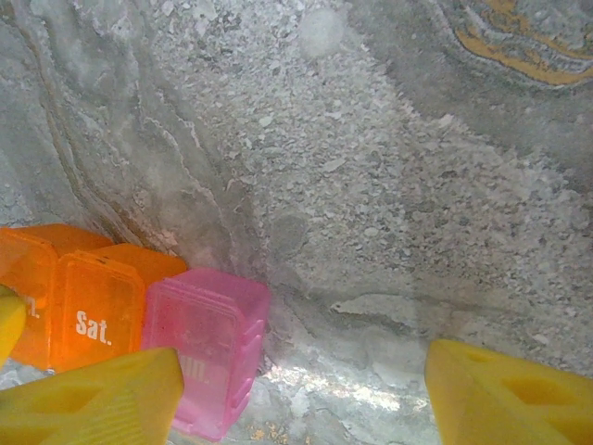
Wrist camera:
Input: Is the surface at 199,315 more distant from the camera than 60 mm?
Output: Yes.
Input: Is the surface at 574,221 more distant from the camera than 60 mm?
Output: Yes.
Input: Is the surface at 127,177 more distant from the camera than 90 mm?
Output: Yes.
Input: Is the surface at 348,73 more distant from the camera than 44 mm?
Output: Yes.
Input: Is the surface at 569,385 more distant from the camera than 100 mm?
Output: No.
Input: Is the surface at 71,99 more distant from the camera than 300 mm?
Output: No.
